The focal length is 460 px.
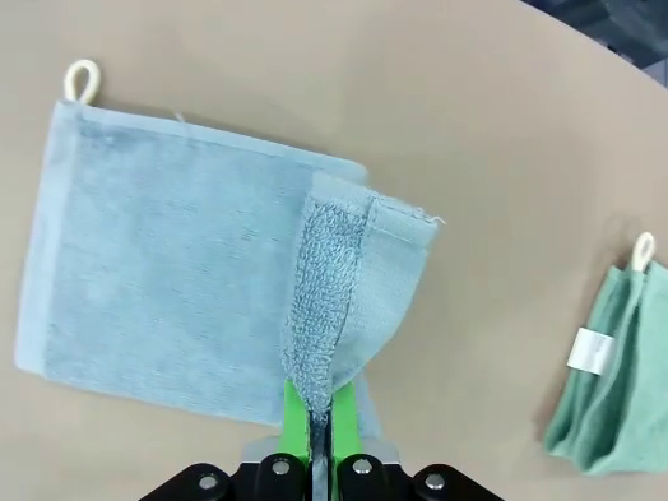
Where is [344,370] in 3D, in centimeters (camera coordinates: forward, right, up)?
(12.8, 0.3, -3.4)

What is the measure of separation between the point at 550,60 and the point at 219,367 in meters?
0.299

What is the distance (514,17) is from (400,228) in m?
0.230

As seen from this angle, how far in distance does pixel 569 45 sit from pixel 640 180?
0.117m

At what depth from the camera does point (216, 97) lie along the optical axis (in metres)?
0.250

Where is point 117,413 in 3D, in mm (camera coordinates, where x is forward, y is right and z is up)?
(274, -146, -109)

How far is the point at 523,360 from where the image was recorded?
30.9 cm

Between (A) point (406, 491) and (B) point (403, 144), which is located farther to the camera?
(B) point (403, 144)

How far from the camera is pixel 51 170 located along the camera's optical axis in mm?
241

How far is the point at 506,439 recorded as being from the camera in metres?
0.320

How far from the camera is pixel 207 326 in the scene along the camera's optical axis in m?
0.272

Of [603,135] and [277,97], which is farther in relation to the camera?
[603,135]

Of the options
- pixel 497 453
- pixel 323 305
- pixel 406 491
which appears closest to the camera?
pixel 406 491

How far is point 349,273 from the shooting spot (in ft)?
0.405

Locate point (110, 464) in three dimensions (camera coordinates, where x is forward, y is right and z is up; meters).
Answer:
(0.280, -0.161, -0.153)

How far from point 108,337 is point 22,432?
118mm

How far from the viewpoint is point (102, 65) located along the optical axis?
0.773 feet

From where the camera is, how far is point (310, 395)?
0.414ft

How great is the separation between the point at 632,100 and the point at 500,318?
198 mm

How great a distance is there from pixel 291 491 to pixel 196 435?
0.745 ft

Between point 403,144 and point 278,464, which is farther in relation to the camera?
point 403,144

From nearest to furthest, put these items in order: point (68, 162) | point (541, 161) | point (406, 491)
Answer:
1. point (406, 491)
2. point (68, 162)
3. point (541, 161)

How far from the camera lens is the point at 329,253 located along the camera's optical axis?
0.125 m
